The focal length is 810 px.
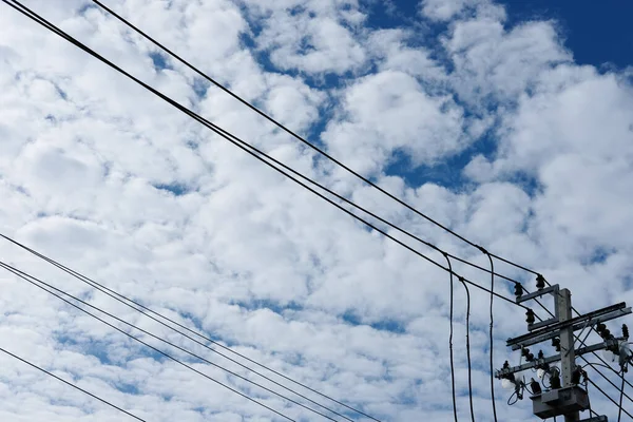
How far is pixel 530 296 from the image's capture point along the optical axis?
1700 cm

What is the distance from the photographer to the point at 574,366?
51.6 ft

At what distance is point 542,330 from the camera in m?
16.7

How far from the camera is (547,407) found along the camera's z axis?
15508 millimetres

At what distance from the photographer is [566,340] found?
52.9 ft

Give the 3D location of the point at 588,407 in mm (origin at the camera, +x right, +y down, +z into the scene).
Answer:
(5049, 3657, 15023)

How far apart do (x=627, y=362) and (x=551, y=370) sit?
1460 millimetres

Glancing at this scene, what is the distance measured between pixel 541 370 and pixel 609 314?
70.7 inches

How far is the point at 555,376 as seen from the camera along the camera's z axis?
634 inches

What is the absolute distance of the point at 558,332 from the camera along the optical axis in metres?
16.4

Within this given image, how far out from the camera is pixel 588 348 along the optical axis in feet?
52.5

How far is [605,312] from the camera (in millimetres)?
15859

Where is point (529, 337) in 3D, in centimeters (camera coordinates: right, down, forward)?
(447, 265, 1702)

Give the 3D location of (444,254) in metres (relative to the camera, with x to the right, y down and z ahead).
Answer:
(2.24, 0.76, 14.12)

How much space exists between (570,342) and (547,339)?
662mm
